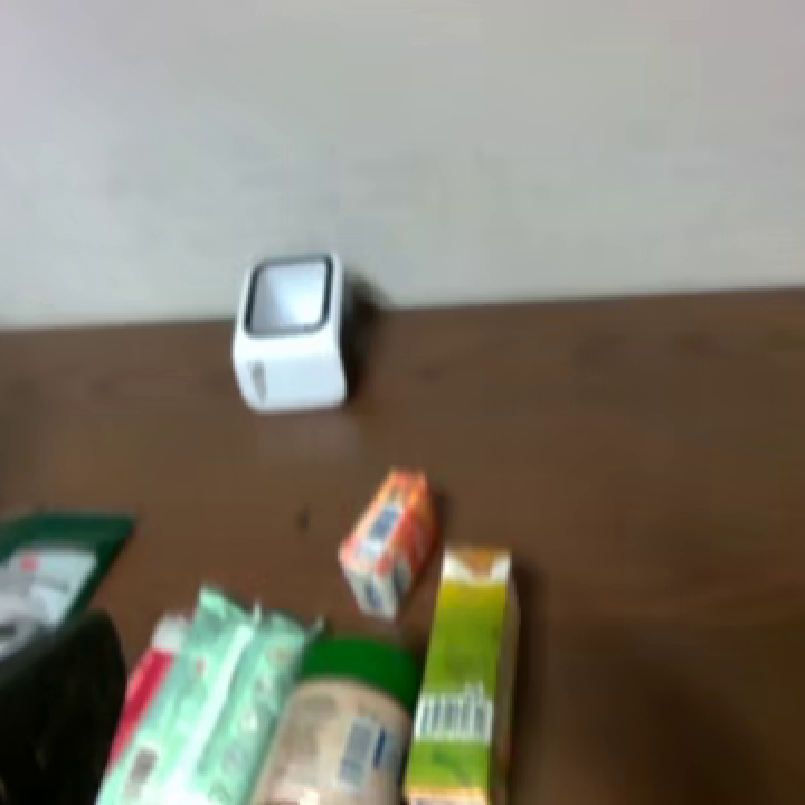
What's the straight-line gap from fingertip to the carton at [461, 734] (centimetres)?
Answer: 25.5 cm
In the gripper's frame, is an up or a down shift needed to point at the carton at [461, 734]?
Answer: down
